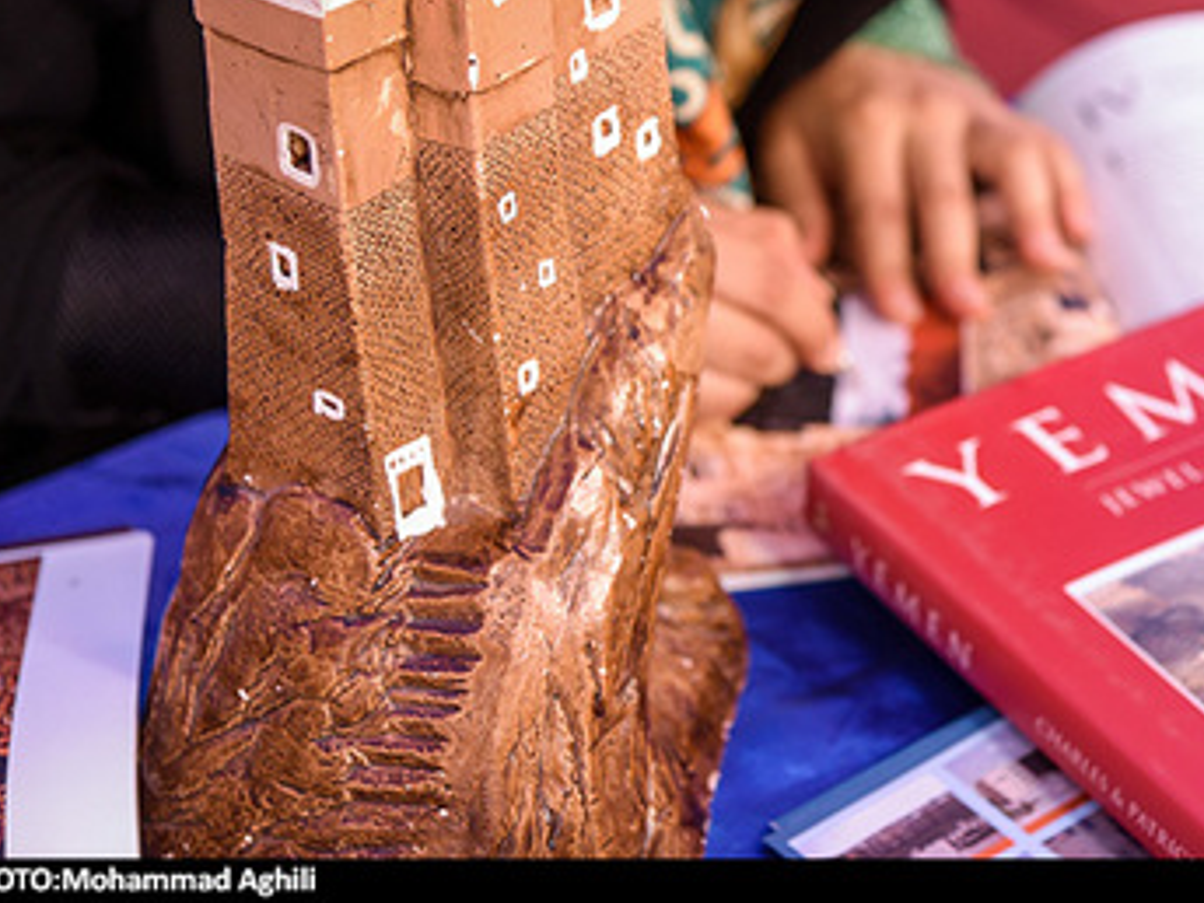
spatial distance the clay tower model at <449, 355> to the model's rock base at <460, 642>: 83 mm
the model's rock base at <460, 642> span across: 172 mm
